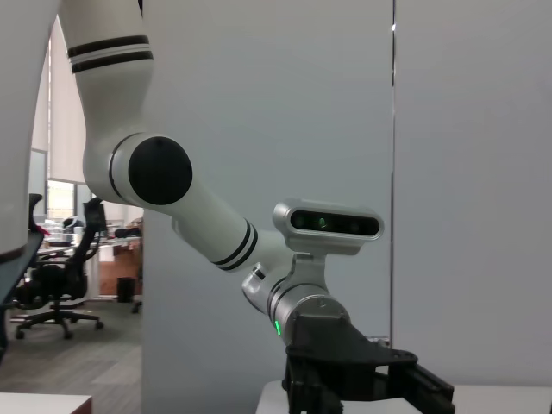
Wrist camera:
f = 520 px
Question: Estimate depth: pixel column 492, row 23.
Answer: ~80.5 centimetres

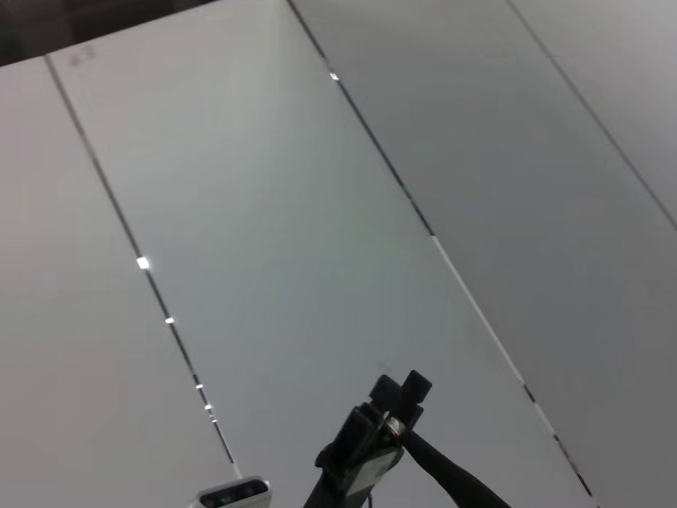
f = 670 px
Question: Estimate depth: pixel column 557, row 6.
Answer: ~114.9 centimetres

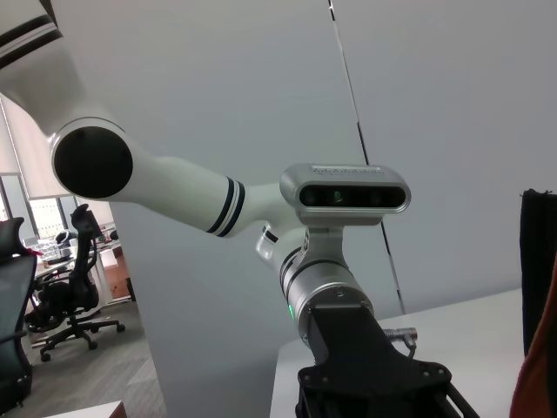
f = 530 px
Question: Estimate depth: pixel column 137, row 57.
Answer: ~78.6 centimetres

